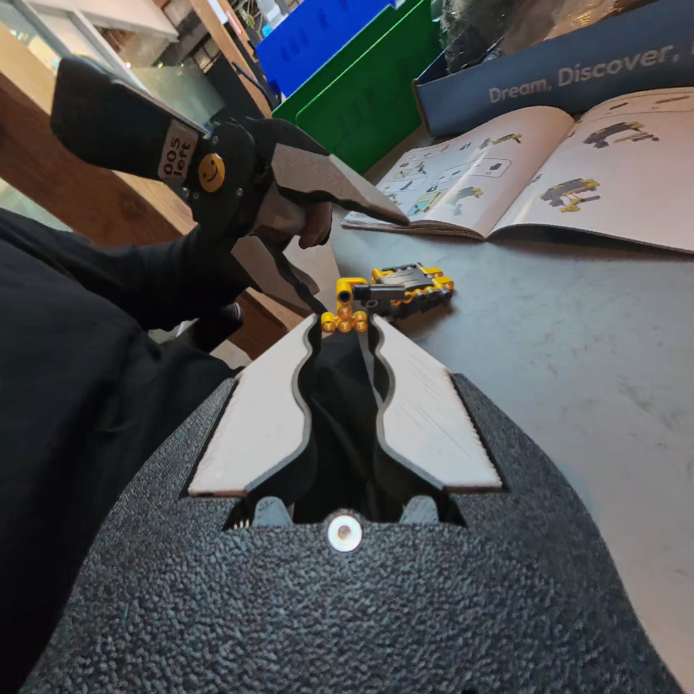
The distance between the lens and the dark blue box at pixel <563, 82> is 0.224 meters.
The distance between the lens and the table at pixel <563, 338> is 0.148 meters.
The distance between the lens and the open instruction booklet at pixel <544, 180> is 0.198 meters.
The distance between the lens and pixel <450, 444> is 0.073 meters.
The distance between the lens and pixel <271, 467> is 0.067 meters.
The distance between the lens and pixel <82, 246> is 0.312 meters.
